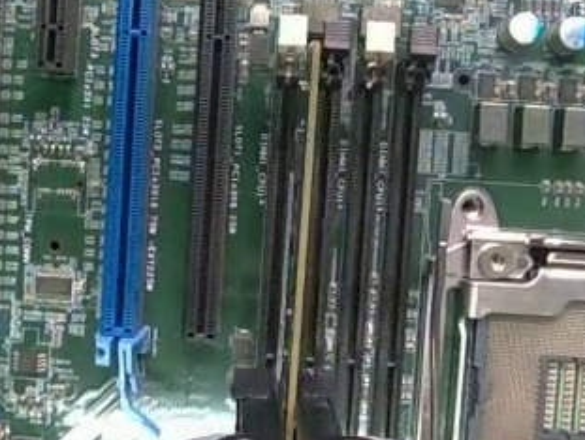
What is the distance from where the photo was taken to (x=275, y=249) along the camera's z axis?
193 millimetres

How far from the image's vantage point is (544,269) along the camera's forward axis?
0.634ft

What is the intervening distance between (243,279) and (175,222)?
23mm

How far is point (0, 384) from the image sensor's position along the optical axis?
0.638 feet

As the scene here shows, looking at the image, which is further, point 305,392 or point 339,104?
point 339,104

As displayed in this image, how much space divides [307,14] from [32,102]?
0.245ft

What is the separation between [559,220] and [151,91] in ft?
0.36

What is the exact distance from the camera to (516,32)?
0.18 m

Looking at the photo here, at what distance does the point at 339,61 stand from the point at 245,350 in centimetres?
7.8

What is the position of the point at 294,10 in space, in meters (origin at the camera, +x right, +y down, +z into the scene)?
(0.000, -0.054, 0.188)

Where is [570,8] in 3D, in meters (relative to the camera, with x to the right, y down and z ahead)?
(0.071, -0.054, 0.192)

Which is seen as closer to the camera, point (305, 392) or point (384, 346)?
point (305, 392)

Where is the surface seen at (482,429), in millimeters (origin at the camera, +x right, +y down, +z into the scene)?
(48, 54, 199)

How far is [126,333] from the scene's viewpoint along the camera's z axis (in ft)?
0.60

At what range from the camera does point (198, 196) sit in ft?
0.62

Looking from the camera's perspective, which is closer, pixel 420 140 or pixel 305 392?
pixel 305 392

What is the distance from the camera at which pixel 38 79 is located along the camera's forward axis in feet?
0.61

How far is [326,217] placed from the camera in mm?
191

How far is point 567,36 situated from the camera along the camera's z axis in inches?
7.24

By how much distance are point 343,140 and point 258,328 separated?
53 millimetres

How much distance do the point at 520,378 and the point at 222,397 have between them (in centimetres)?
7.7
